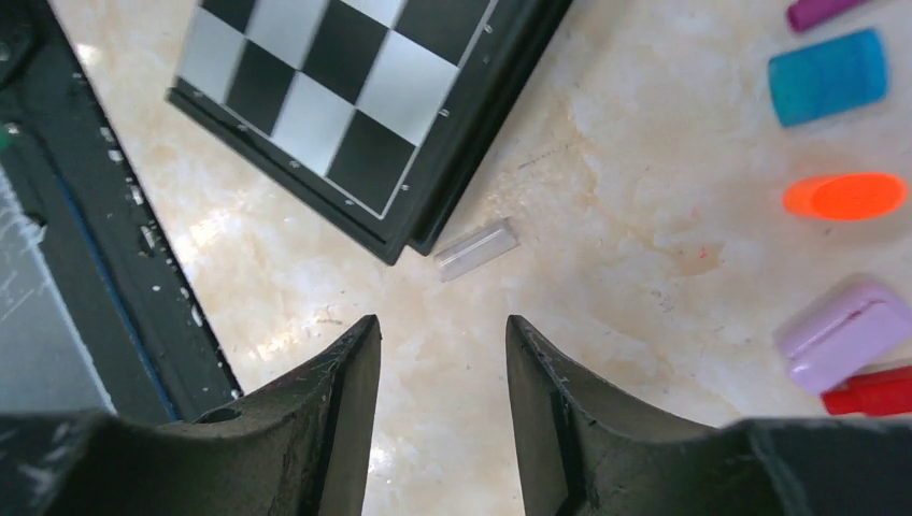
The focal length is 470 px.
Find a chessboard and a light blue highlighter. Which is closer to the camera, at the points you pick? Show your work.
Chessboard: at (356, 91), depth ≈ 20.3 cm
Light blue highlighter: at (827, 77), depth ≈ 16.3 cm
Depths: 16.3 < 20.3
Answer: light blue highlighter
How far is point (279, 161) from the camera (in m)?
0.224
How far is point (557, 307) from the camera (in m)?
0.222
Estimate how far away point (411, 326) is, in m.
0.252
